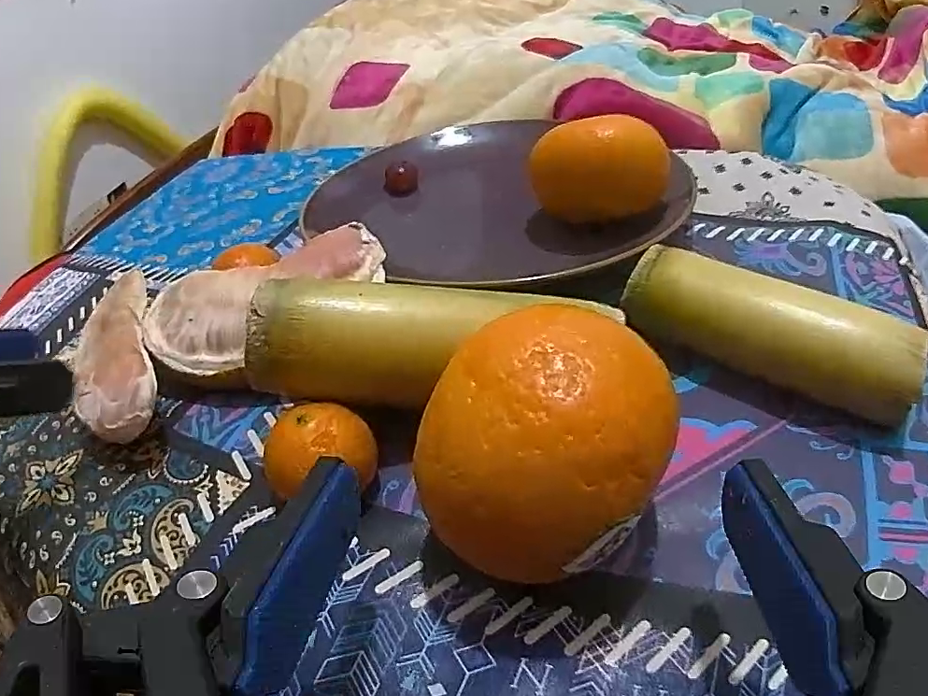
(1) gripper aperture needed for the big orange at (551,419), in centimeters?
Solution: Roughly 5.0 cm.
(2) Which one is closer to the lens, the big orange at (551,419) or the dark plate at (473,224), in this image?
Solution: The big orange.
